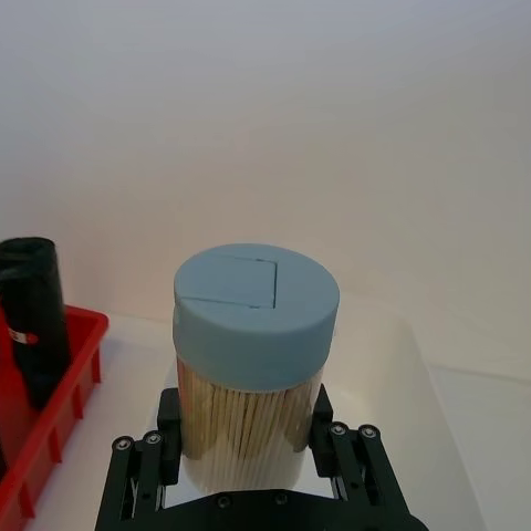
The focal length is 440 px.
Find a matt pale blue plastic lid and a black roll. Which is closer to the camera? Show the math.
Matt pale blue plastic lid: at (254, 310), depth ≈ 11.0 cm
Black roll: at (27, 279), depth ≈ 32.1 cm
Compare the depths: 11.0 < 32.1
Closer: matt pale blue plastic lid
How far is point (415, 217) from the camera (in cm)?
43.4
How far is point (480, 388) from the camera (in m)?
0.493
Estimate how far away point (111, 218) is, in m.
0.479
